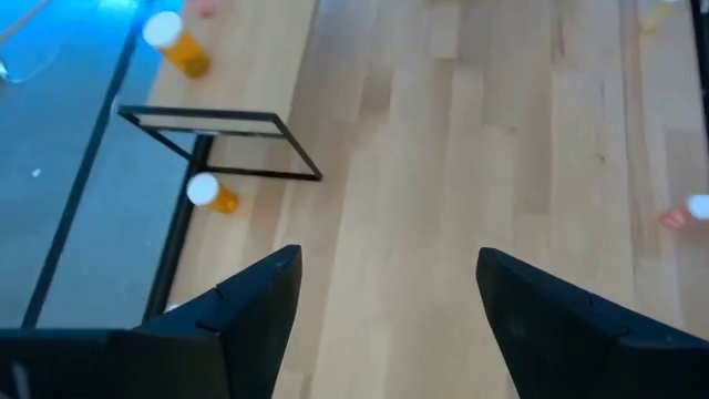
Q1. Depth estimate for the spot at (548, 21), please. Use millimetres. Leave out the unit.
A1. 559

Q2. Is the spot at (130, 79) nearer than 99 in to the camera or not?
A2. Yes

